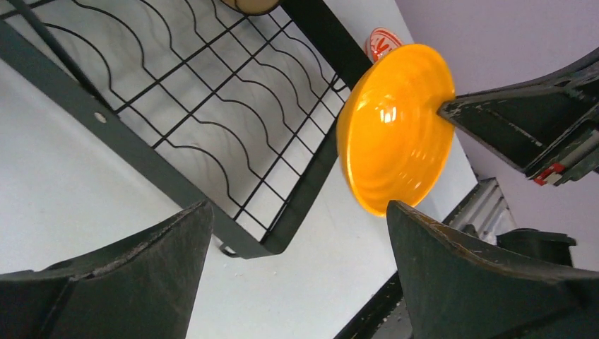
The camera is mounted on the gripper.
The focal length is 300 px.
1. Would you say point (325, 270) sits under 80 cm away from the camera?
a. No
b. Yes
b. Yes
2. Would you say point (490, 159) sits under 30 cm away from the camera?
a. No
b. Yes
a. No
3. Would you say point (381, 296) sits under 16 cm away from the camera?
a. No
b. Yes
a. No
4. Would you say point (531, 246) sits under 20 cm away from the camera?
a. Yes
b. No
b. No
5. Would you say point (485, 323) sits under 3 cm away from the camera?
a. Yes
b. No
b. No
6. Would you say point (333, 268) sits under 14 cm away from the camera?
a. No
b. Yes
a. No
